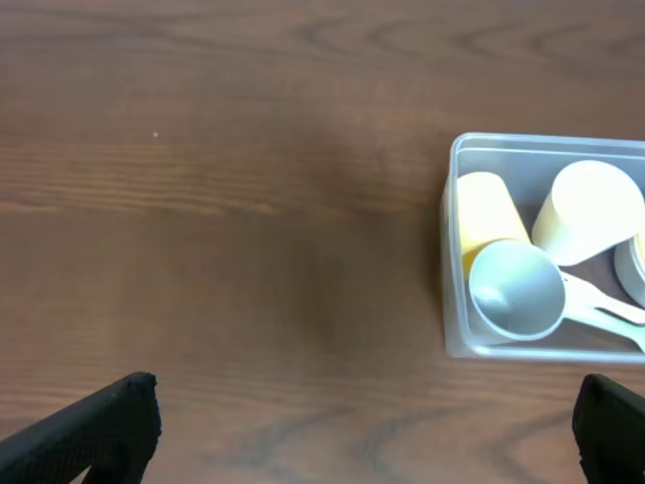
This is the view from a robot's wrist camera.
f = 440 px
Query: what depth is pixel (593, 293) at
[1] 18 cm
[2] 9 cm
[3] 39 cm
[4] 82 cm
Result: 3
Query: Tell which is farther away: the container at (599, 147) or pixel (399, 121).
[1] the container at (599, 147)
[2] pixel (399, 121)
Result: 2
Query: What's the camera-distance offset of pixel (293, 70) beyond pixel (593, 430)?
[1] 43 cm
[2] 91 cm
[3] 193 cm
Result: 1
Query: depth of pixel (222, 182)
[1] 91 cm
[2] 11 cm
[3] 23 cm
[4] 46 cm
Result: 4
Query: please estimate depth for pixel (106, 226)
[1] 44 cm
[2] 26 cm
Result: 1
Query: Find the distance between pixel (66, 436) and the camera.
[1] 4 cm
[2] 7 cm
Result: 2
